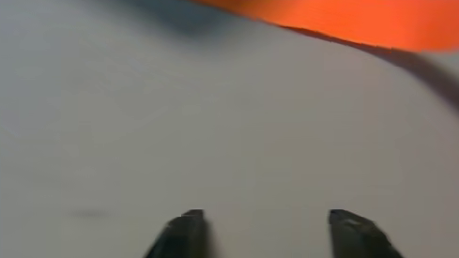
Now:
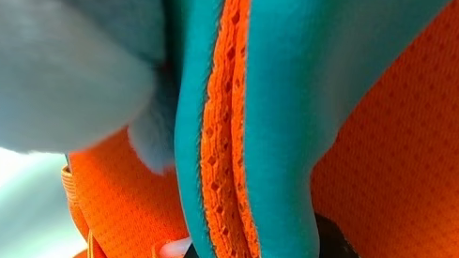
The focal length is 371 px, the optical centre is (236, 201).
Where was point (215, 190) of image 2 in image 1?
moved
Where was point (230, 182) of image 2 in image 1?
moved
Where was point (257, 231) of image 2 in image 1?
moved
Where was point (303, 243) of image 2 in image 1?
moved
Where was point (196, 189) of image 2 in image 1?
moved
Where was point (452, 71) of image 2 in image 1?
out of view
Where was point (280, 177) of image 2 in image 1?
out of view
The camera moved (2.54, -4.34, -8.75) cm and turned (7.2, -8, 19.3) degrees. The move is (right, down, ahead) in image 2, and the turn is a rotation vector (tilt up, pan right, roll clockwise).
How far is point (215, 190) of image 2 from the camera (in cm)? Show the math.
In image 1: it moved, so can't triangulate
Estimated depth: about 6.7 cm
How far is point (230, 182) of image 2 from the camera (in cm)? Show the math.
In image 1: it moved, so can't triangulate
Estimated depth: about 6.6 cm
